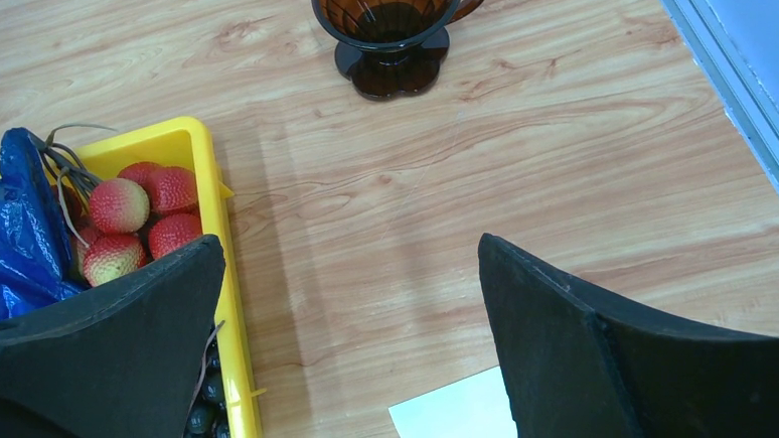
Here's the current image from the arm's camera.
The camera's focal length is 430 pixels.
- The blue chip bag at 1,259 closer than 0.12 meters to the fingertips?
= no
